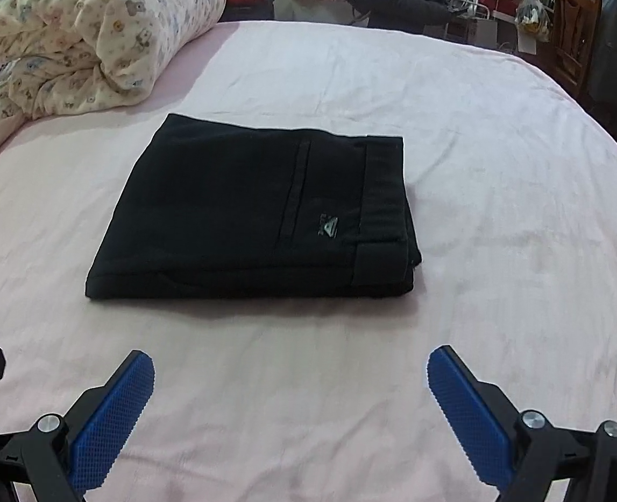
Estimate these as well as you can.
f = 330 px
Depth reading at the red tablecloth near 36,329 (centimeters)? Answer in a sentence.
I can't see the red tablecloth here.

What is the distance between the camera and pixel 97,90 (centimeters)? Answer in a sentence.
The camera is 48.5 cm from pixel 97,90.

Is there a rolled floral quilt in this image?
yes

